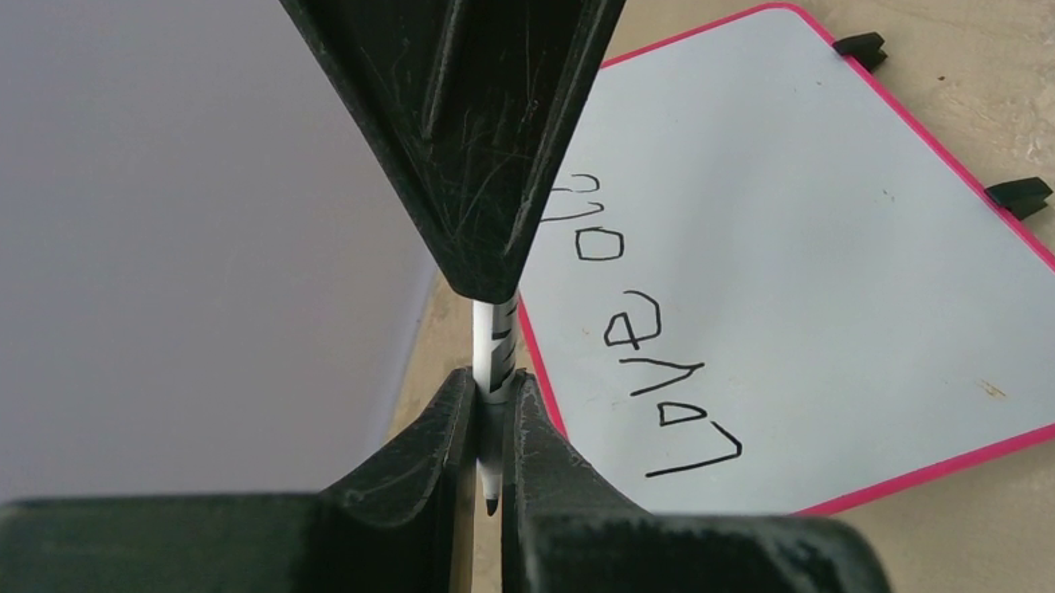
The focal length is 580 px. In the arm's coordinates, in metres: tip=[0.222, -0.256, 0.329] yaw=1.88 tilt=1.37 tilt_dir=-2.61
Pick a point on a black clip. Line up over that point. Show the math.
Black clip: pixel (1020, 195)
Going straight down, the gripper lands at: (809, 459)
Gap right in the image ≈ 0.109 m
Gap up in the image ≈ 0.138 m
Image right, in the arm's axes = (cos(yaw), sin(yaw)) = (cos(1.88), sin(1.88)) = (-0.304, 0.953)
Image up, in the arm's axes = (-sin(yaw), cos(yaw)) = (-0.953, -0.304)
Move = gap right * image right + gap up * image up = 0.109 * (-0.304, 0.953) + 0.138 * (-0.953, -0.304) = (-0.165, 0.062) m
Target = tip + move = (0.222, -0.256) + (-0.165, 0.062) = (0.057, -0.194) m
Length of the move = sqrt((-0.165)^2 + 0.062^2) = 0.176 m
Lined up to begin with (within 0.02 m)? 0.176 >= 0.02, so no
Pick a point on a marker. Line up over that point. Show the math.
Marker: pixel (494, 326)
Going straight down, the gripper lands at: (809, 459)
Gap right in the image ≈ 0.024 m (measured in the arm's xy plane; from this camera angle, the point appears left of the landing spot)
Gap up in the image ≈ 0.004 m
Image right, in the arm's axes = (cos(yaw), sin(yaw)) = (cos(1.88), sin(1.88)) = (-0.304, 0.953)
Image up, in the arm's axes = (-sin(yaw), cos(yaw)) = (-0.953, -0.304)
Move = gap right * image right + gap up * image up = 0.024 * (-0.304, 0.953) + 0.004 * (-0.953, -0.304) = (-0.011, 0.022) m
Target = tip + move = (0.222, -0.256) + (-0.011, 0.022) = (0.211, -0.234) m
Length of the move = sqrt((-0.011)^2 + 0.022^2) = 0.025 m
Lined up to begin with (within 0.02 m)? 0.025 >= 0.02, so no
